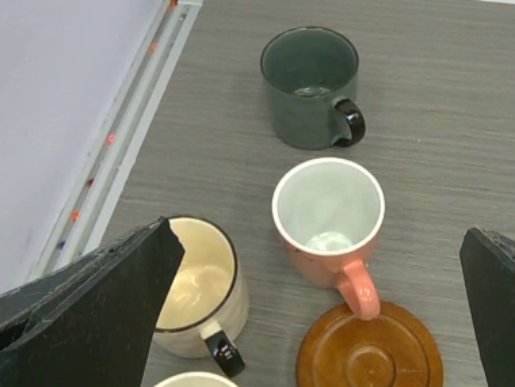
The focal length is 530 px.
Suppose you tipped the photo onto its side so its top edge faced right. Which of the dark mug at 308,63 or the cream mug at 330,201 would sit nearer the left edge?
the cream mug

Scanning this photo from top to bottom, which do you reach first, the dark mug at 308,63 or the cream mug at 330,201?
the dark mug

